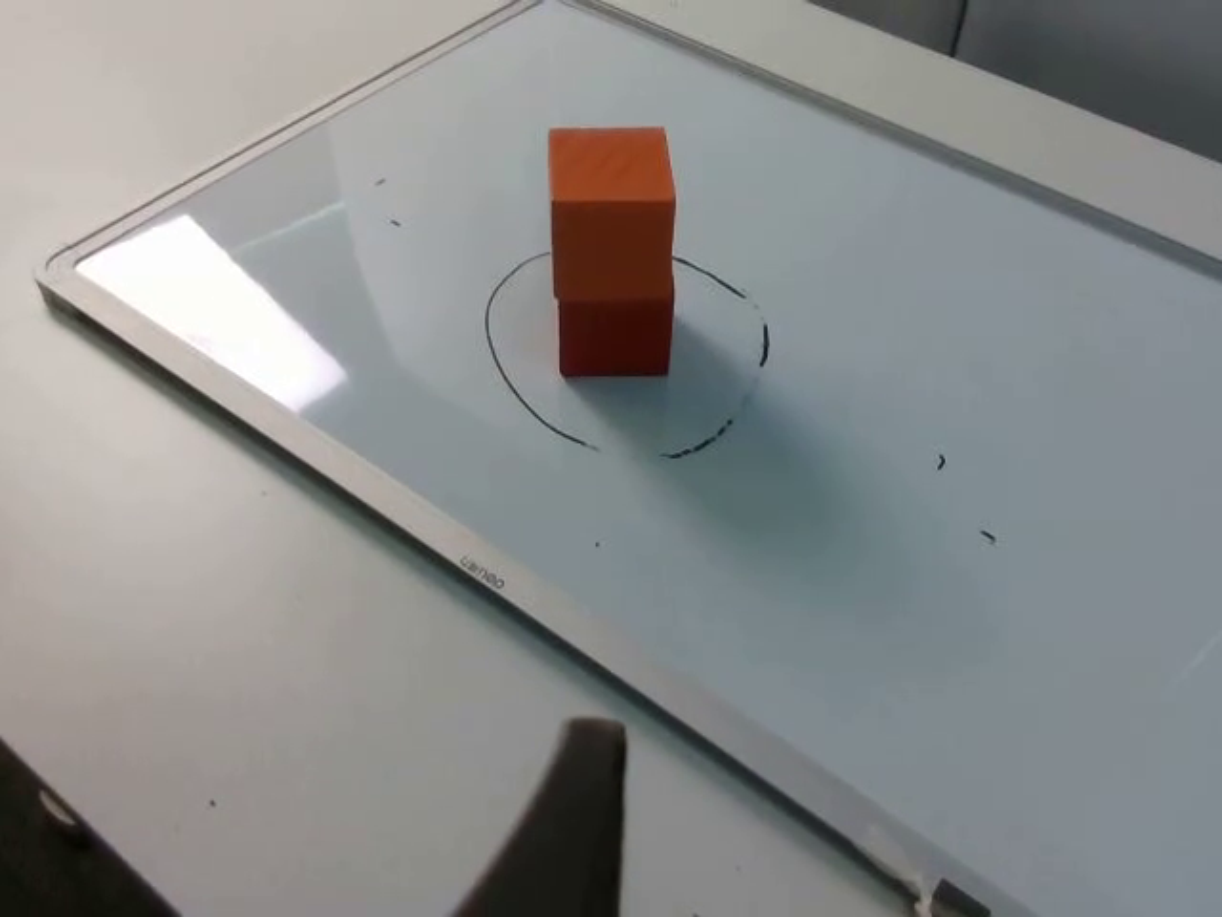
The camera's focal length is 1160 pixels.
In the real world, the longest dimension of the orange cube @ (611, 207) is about 2.7 inches.
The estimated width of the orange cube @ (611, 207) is 1.9 inches.
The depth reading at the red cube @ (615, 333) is 20.0 inches.
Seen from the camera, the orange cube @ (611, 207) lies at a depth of 18.0 inches.
